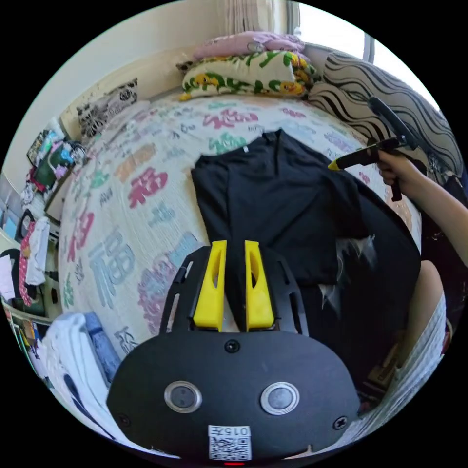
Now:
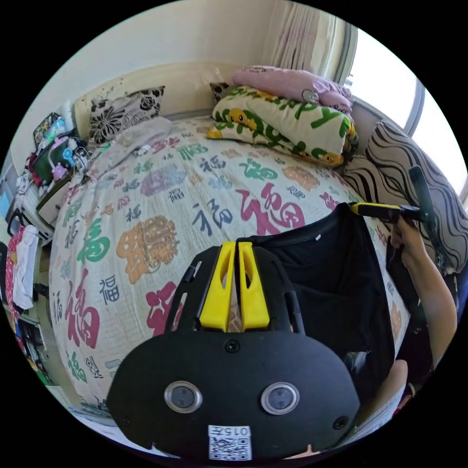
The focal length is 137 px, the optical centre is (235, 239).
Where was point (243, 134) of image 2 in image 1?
[208, 90]
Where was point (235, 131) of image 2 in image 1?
[201, 90]
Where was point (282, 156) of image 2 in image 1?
[244, 96]
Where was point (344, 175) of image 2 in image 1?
[309, 100]
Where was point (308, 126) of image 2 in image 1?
[258, 68]
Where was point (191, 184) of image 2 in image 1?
[167, 124]
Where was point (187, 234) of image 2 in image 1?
[164, 143]
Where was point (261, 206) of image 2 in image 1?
[220, 118]
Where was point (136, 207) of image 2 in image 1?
[129, 149]
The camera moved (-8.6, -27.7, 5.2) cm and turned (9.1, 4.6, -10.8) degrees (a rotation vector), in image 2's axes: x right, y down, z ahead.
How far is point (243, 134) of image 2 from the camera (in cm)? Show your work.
In image 1: (208, 90)
Lens distortion: too large to triangulate
Depth by eye ~ 58.4 cm
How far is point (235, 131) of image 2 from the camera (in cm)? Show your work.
In image 1: (201, 90)
Lens distortion: too large to triangulate
Depth by eye ~ 58.0 cm
